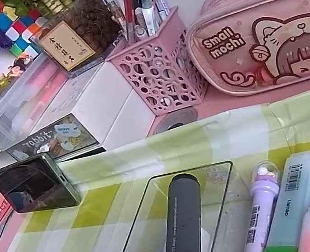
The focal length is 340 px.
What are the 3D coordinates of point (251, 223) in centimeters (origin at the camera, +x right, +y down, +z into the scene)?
(6.1, 6.1, 20.2)

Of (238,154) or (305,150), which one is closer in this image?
(305,150)

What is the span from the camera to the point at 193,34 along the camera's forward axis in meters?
0.298

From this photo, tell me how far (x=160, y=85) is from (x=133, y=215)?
15.1cm

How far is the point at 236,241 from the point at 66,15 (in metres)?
0.282

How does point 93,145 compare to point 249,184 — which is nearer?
point 249,184

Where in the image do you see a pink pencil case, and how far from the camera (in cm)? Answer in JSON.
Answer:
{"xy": [308, 22], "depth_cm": 24.9}

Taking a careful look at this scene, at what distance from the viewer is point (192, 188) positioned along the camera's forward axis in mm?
166

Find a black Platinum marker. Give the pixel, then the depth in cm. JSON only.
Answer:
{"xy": [183, 235], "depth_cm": 14.2}

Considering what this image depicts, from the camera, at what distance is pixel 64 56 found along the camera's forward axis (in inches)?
15.10

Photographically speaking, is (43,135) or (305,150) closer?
(305,150)

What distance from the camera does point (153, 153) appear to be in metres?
0.322

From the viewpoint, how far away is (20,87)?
358 millimetres

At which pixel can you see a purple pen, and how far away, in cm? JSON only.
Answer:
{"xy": [256, 226], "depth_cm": 19.7}

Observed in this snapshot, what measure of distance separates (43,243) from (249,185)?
25.3 cm

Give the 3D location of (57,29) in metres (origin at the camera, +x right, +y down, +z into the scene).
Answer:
(-0.108, -0.110, 0.355)

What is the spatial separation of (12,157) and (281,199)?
1.101 feet

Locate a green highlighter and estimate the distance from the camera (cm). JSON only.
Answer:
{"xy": [286, 217], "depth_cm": 19.0}

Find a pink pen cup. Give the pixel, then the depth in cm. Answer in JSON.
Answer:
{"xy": [159, 72], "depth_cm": 36.6}

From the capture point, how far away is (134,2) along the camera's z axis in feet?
1.082

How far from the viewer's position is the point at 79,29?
1.167ft

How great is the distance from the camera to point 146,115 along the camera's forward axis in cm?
40.5
